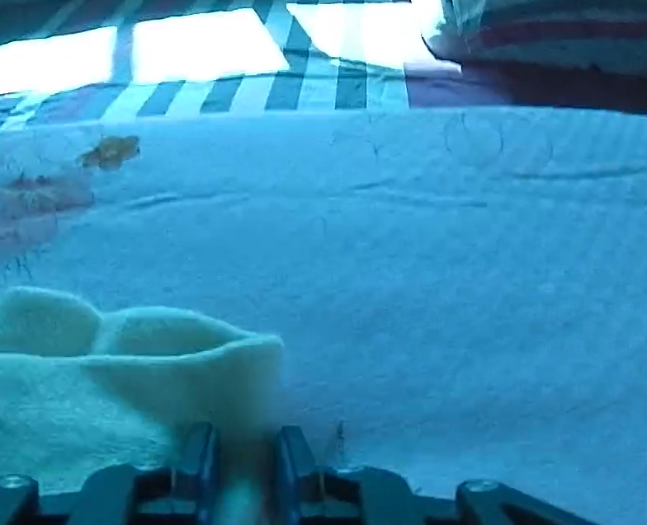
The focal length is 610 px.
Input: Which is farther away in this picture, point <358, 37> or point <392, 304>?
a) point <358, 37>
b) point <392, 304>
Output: a
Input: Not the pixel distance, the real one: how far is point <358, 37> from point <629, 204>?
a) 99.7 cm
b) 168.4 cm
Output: a
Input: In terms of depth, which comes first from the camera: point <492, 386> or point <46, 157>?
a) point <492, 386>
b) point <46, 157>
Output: a
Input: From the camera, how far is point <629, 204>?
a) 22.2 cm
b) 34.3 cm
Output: a
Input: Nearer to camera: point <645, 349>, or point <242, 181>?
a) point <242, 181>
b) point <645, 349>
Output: b
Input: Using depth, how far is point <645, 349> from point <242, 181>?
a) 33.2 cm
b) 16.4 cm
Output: b
